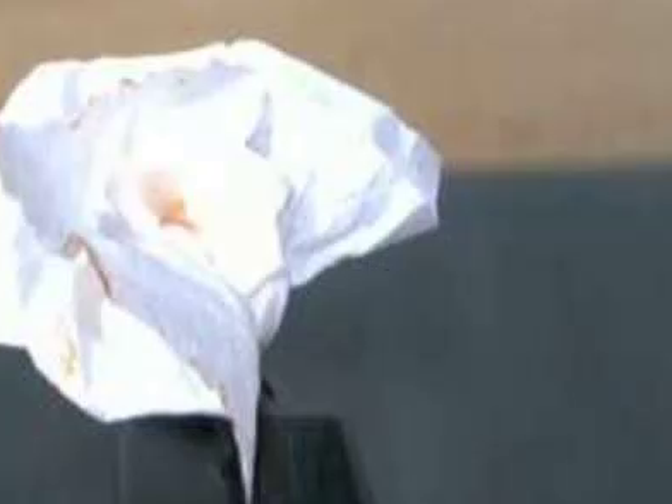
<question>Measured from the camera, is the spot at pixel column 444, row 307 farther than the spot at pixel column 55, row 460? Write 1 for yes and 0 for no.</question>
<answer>1</answer>
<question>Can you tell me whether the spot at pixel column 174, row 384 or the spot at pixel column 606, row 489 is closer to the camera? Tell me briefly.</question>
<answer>The spot at pixel column 174, row 384 is nearer.</answer>
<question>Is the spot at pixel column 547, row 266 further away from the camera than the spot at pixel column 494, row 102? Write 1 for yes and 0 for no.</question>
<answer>0</answer>
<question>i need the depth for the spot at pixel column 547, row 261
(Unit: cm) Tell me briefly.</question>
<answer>Somewhere near 24 cm.</answer>
